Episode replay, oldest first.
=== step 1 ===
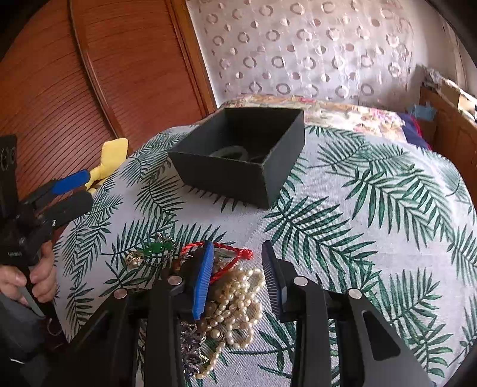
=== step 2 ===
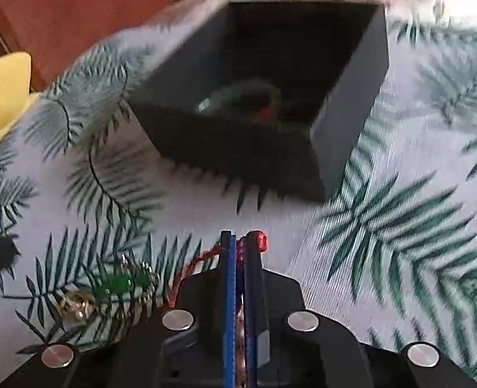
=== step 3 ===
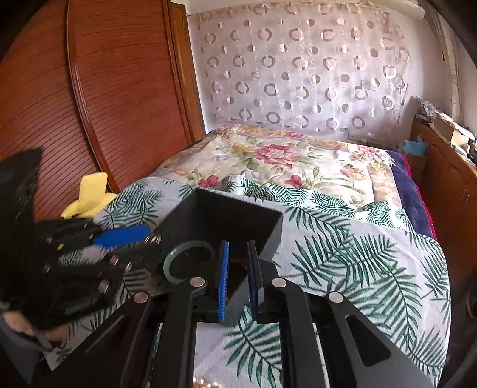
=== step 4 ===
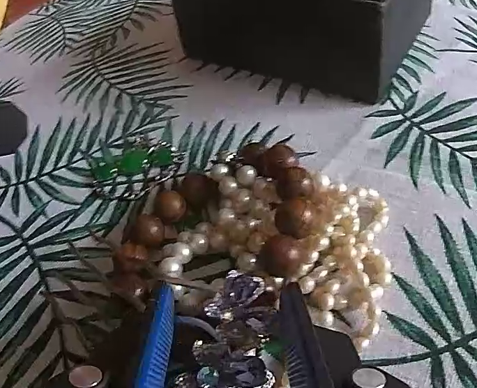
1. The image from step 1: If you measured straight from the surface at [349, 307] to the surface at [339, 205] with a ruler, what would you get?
Roughly 12.4 cm.
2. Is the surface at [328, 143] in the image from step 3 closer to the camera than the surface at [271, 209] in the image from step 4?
No.
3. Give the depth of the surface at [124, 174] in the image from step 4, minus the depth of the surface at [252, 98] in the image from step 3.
-160.5 cm.
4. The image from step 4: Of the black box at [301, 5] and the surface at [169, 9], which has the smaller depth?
The black box at [301, 5].
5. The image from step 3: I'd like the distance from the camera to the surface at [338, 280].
Roughly 17.8 cm.
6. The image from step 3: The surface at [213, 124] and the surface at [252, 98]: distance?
Roughly 63.3 cm.
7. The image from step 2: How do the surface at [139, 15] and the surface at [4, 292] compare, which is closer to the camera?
The surface at [4, 292].
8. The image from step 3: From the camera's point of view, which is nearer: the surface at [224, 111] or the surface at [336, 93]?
The surface at [336, 93].
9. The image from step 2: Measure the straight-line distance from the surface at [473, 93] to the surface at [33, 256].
Roughly 32.6 cm.
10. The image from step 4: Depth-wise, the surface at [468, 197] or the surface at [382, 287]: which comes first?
The surface at [382, 287].
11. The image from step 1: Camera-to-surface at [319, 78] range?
Roughly 144.0 cm.
